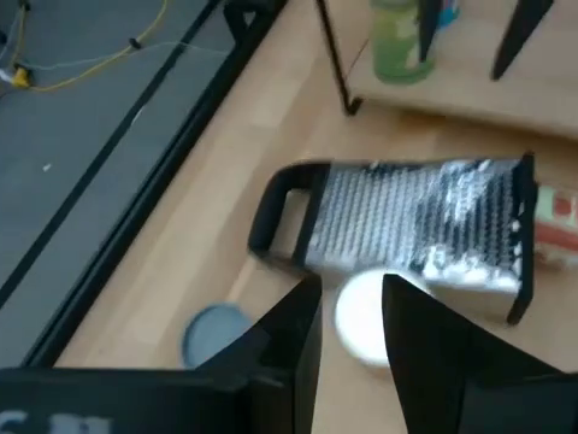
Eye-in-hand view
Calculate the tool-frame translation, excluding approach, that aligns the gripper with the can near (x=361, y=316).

Right 2.1 centimeters and down 9.4 centimeters

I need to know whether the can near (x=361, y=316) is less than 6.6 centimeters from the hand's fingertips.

No

